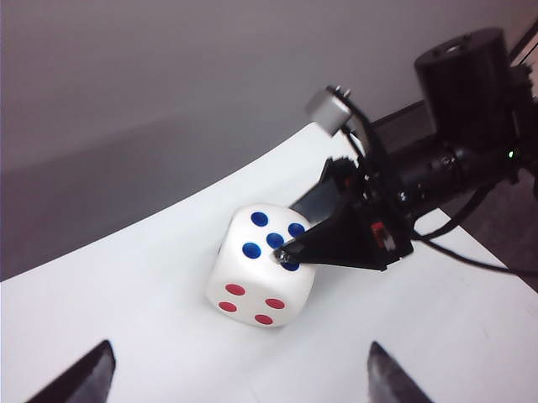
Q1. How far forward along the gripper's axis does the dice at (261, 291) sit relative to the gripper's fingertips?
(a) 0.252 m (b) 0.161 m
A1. b

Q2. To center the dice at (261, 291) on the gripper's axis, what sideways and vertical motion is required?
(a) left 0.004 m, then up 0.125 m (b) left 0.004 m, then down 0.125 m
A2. b

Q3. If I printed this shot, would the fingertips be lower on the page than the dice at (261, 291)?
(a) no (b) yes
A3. b

